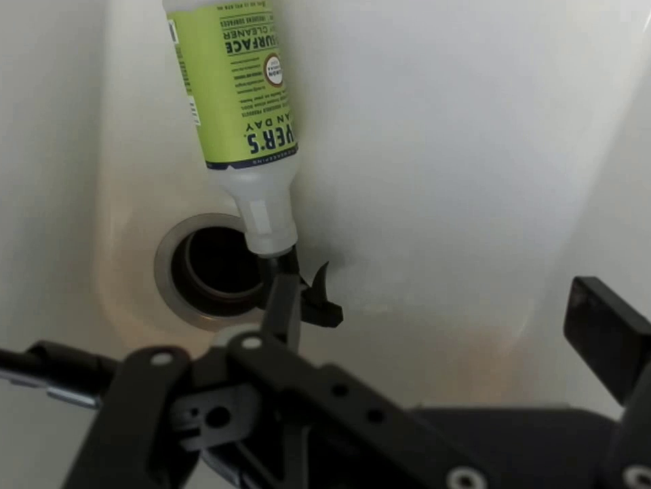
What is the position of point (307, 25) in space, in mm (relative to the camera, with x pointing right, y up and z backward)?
(-13, 157, -359)

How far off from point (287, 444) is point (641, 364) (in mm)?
90

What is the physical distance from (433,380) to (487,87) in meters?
0.27

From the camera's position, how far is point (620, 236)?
37.0 centimetres

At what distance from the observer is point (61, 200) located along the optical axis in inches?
13.99

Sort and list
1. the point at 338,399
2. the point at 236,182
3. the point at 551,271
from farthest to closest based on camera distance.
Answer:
the point at 551,271 → the point at 236,182 → the point at 338,399

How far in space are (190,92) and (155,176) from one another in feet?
0.35

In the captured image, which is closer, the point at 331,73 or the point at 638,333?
the point at 638,333

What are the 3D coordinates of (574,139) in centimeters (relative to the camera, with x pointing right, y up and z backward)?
(19.5, 8.2, -38.4)

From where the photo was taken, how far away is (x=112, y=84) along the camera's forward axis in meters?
0.37

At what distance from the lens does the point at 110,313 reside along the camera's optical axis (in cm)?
45.6

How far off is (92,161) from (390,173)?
23.2 centimetres

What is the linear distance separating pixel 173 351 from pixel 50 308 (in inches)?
12.74

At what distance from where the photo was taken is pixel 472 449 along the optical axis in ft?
0.28

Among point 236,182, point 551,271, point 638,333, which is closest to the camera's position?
point 638,333

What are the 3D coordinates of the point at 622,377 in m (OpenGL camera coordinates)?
(0.078, -0.035, -0.129)

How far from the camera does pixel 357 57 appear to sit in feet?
1.20

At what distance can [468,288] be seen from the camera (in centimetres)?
43.7

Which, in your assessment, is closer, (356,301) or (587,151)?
(587,151)

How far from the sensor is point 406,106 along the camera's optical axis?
1.245 feet

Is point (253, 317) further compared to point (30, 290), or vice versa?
point (253, 317)

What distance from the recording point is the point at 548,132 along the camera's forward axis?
15.06 inches

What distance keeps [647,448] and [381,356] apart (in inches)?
15.82
